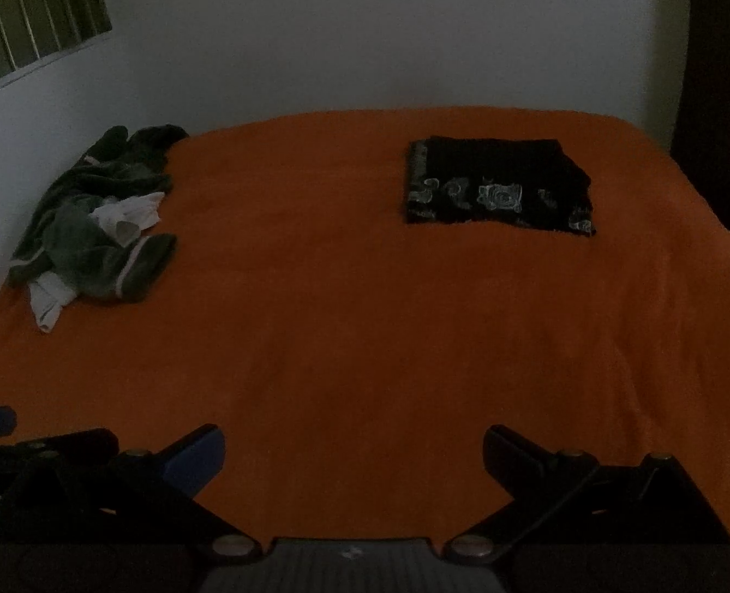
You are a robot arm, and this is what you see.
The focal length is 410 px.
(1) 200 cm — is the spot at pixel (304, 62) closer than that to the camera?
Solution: yes
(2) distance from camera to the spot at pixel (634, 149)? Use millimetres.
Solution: 773 mm
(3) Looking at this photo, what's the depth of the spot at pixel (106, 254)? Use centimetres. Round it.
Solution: 59 cm
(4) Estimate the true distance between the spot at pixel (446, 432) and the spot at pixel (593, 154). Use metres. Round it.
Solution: 0.72 m
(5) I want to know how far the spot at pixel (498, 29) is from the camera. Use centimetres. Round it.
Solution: 88 cm
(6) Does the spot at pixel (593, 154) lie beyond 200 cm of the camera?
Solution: no
